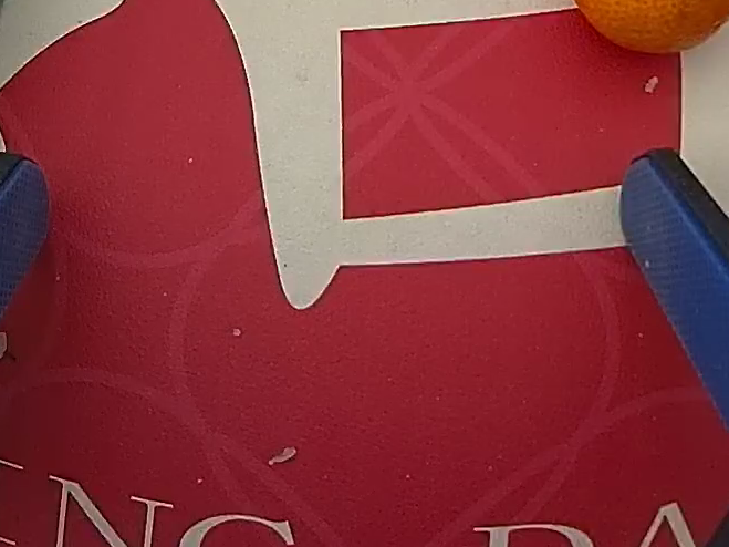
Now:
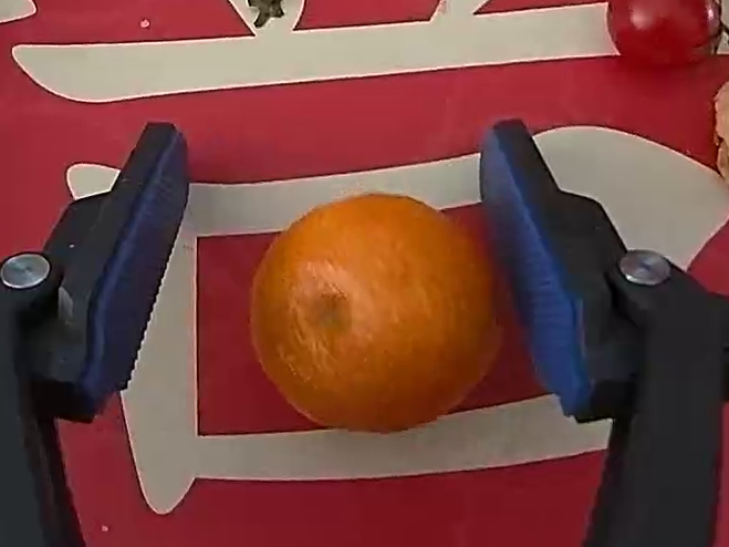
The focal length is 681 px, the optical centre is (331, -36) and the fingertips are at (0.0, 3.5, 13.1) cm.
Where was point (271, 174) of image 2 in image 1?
out of view
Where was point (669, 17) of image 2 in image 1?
out of view
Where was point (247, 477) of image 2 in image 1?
[393, 261]
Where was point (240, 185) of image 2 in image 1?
out of view
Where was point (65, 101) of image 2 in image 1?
out of view
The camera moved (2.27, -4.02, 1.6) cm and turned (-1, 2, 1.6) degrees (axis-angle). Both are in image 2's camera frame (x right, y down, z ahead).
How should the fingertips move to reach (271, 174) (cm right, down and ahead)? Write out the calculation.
Same point in image 1: out of view, so can't triangulate
Depth by eye ≈ 12.6 cm
Right of the camera = (x - centre x) · depth / focal length = (271 - 331) · 12.6 / 681 = -1.1 cm
Down from the camera = (y - centre y) · depth / focal length = (174 - (-36)) · 12.6 / 681 = 3.9 cm
Offset = (right, down, depth) - fingertips = (-1.1, 3.9, 12.6) - (0.0, 3.5, 13.1) = (-1.1, 0.4, -0.5) cm
Between the fingers? yes
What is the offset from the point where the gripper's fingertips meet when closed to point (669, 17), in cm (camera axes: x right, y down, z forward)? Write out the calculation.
Same point in image 1: out of view, so can't triangulate
Depth by eye ≈ 12.2 cm
Right of the camera ≈ 6.6 cm
Down from the camera ≈ 1.0 cm
Offset = (right, down, depth) - fingertips = (6.6, 1.0, 12.2) - (0.0, 3.5, 13.1) = (6.6, -2.5, -0.9) cm
Between the fingers? no
